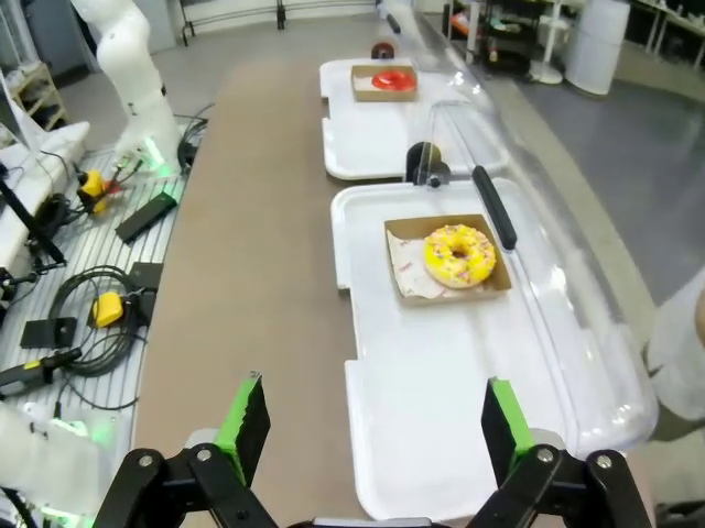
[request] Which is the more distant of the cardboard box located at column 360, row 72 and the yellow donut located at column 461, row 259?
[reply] the cardboard box
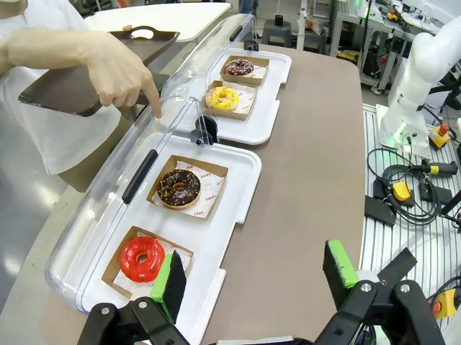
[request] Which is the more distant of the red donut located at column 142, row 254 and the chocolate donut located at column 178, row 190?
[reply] the chocolate donut
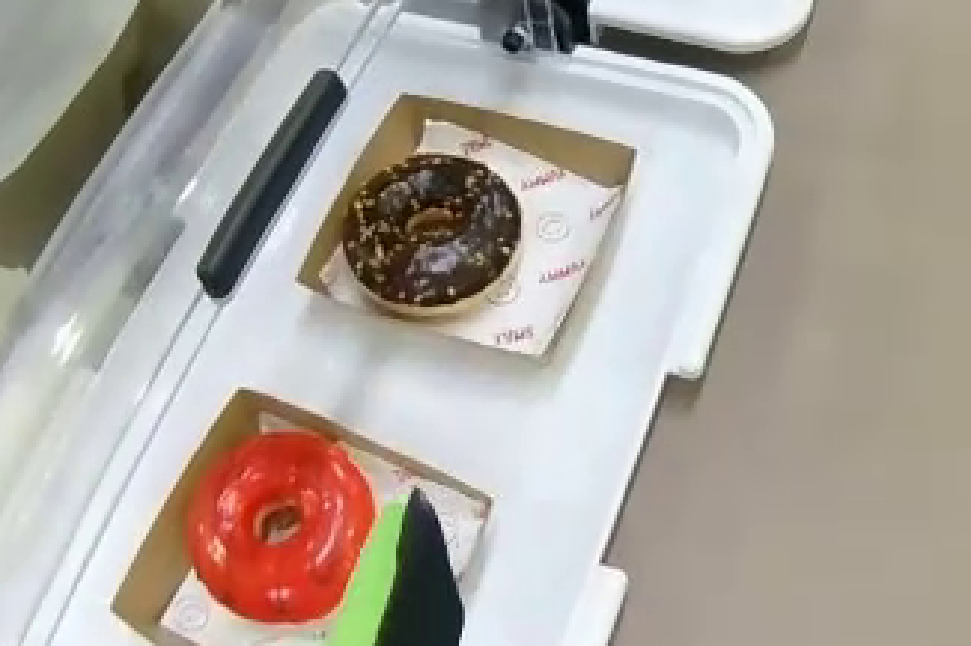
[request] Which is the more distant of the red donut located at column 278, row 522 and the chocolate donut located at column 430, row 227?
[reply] the chocolate donut
